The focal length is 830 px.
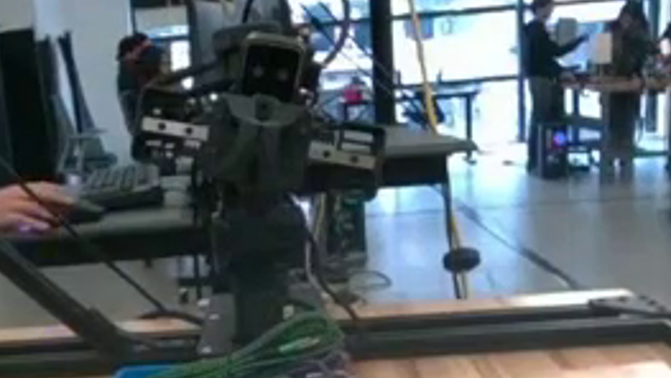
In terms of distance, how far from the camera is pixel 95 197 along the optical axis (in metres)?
1.326

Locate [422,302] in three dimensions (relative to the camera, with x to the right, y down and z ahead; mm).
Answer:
(92, 126, 925)

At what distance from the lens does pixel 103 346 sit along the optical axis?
0.758 meters

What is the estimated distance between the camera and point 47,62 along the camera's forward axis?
15.368 ft

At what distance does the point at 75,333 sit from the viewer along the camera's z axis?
756 millimetres

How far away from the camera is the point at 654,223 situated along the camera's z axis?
5.371 meters

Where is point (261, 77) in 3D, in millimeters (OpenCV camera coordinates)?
(-59, -83, 638)

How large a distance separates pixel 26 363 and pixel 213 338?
0.182 metres

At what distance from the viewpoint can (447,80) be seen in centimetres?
558.6

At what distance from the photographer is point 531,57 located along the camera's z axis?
5.545 metres

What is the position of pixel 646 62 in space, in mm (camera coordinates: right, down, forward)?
(1876, -755, 5495)

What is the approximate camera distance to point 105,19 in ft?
16.218

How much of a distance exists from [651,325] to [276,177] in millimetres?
416

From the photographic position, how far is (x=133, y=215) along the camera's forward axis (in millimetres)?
1291
